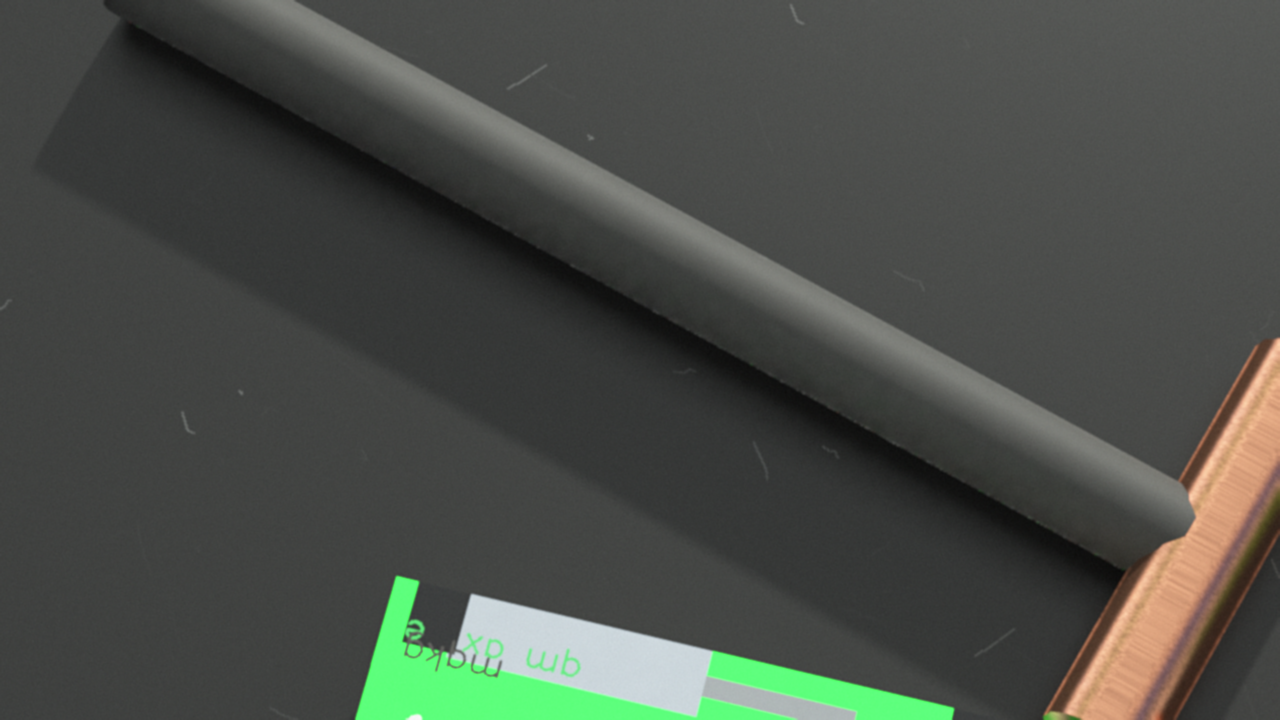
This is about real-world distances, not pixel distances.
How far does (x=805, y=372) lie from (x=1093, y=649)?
9.7cm

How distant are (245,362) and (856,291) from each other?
154 mm

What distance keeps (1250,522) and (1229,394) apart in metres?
0.038

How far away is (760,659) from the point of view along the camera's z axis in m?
0.829

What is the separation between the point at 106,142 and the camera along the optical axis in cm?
88.0

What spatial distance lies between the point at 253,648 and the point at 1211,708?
0.754 ft

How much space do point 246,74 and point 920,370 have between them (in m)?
0.187

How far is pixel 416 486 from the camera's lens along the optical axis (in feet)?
2.772

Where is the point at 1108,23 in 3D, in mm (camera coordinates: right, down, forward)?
(122, -87, 895)

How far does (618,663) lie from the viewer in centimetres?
81.2

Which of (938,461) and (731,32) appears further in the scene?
(731,32)

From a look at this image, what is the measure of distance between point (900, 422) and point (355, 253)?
0.146 m

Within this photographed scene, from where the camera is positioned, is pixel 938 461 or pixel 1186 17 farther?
pixel 1186 17

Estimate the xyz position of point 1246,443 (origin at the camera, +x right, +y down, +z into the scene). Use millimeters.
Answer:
(145, 20, 823)

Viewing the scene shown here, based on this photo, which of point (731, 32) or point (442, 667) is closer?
point (442, 667)

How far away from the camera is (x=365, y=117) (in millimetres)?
859

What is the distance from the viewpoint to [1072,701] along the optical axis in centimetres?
80.1

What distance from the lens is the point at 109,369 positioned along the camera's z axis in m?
0.856

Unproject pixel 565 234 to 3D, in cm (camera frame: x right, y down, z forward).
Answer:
(-1.8, -3.1, 84.8)

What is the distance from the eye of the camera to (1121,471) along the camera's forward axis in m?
0.821

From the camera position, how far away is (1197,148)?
0.882 metres
